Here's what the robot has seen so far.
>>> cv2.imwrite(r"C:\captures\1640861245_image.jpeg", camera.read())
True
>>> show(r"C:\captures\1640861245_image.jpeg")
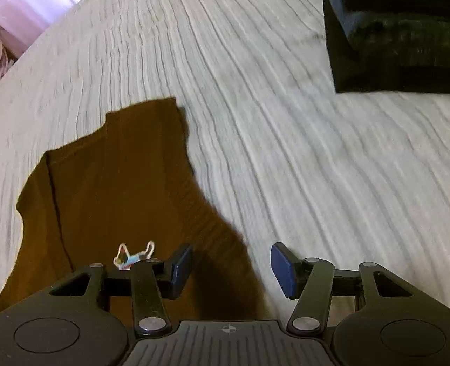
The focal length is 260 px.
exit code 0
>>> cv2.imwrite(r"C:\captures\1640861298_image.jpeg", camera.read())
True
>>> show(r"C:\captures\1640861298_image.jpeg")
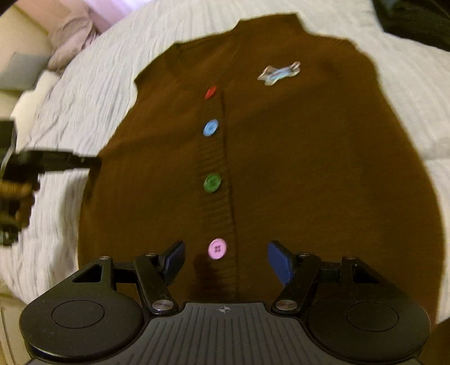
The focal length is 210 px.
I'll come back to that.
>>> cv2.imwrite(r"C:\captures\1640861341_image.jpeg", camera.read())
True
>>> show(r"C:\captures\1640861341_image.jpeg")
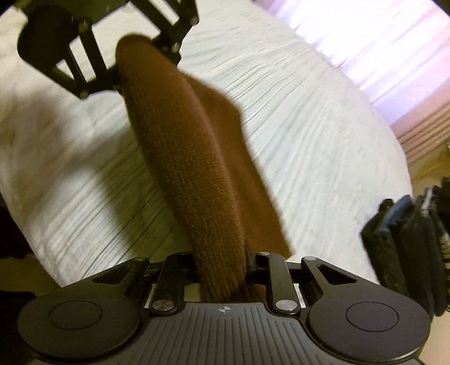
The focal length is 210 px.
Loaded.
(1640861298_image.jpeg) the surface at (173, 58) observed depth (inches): 12.8
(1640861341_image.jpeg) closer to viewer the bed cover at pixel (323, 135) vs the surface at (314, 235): surface at (314, 235)
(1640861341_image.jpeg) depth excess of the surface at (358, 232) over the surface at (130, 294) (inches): 12.6
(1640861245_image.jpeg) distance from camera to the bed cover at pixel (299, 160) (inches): 7.5
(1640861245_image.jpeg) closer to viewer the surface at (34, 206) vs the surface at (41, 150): surface at (34, 206)
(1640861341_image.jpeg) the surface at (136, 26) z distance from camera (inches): 12.7
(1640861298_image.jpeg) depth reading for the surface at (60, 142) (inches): 17.4
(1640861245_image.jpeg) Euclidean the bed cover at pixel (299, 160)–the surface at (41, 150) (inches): 16.5
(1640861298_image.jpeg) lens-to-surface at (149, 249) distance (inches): 7.9
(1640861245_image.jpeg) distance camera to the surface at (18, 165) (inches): 15.7
